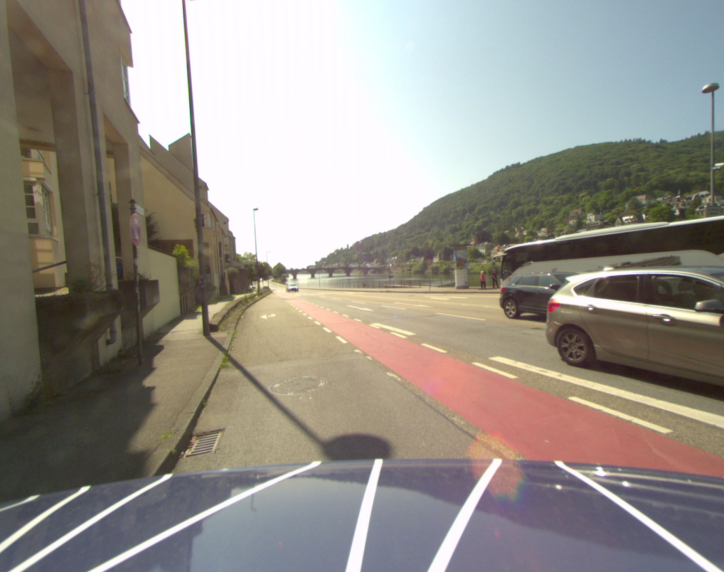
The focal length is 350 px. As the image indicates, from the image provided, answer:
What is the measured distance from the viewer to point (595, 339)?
5.04 m

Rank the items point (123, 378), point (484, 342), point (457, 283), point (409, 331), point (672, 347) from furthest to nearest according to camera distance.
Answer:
1. point (457, 283)
2. point (409, 331)
3. point (484, 342)
4. point (123, 378)
5. point (672, 347)

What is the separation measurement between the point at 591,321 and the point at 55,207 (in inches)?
354

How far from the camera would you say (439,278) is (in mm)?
39135

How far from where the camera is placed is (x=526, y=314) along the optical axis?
35.1ft

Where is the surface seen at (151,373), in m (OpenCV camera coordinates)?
(-3.87, 1.62, 6.73)

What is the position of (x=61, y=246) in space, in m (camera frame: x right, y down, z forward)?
(-5.16, -0.68, 6.37)

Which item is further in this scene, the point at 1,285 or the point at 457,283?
the point at 457,283

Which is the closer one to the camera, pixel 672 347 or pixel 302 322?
pixel 672 347

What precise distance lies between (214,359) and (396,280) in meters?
40.2

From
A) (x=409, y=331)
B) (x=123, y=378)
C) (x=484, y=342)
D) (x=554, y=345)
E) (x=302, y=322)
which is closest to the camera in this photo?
(x=554, y=345)

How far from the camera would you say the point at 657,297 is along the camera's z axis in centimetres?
464

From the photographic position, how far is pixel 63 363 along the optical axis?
5.23 m

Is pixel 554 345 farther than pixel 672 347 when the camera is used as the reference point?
Yes

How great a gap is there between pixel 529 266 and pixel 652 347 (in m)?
18.5

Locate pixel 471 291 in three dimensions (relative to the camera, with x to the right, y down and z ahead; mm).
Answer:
(9658, 481, 29947)

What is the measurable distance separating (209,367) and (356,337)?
13.0ft

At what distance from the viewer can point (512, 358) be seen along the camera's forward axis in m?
6.75

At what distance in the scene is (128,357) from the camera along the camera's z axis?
7747mm

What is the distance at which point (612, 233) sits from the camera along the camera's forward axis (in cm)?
1669

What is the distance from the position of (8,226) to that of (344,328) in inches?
349

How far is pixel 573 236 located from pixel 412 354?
52.2 feet

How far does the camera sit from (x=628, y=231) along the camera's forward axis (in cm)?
1601
